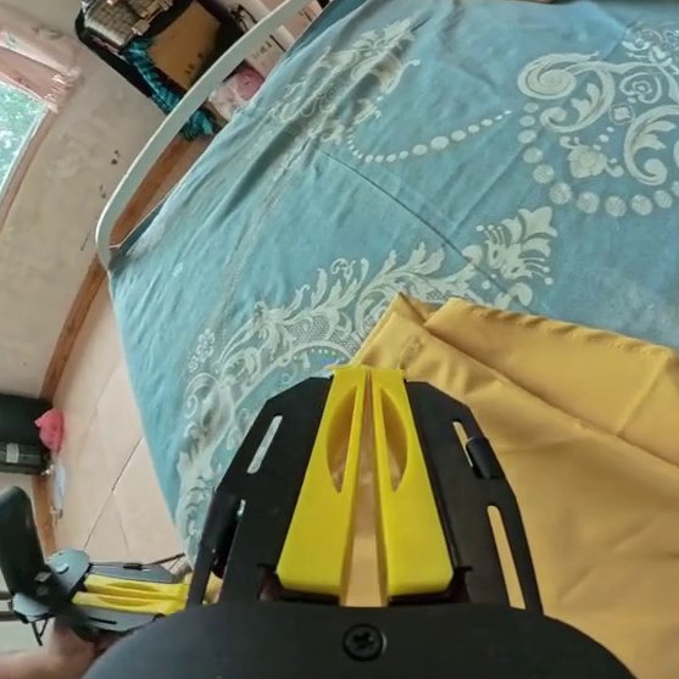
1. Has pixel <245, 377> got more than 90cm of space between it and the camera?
no
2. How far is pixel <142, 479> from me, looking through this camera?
roughly 168cm
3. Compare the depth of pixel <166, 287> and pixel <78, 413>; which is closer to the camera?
pixel <166, 287>
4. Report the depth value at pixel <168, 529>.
roughly 145cm
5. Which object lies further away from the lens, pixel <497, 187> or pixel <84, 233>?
pixel <84, 233>
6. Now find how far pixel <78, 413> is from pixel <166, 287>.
roughly 297cm
